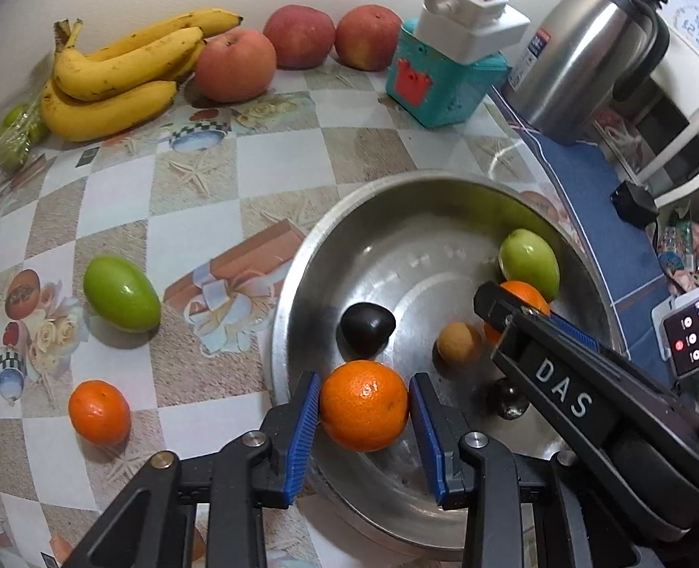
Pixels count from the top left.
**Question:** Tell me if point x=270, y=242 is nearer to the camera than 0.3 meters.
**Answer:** Yes

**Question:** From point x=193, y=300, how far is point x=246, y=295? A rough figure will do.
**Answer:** About 0.03 meters

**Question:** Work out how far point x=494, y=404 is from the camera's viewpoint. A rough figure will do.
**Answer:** About 0.16 meters

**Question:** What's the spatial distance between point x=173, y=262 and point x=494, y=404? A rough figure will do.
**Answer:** About 0.21 meters

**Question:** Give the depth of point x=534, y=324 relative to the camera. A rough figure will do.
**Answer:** About 0.08 meters

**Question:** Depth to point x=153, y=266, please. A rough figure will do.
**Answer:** About 0.17 meters

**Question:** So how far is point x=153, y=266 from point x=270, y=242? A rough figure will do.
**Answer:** About 0.08 meters

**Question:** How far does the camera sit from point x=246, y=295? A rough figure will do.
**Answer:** About 0.17 meters

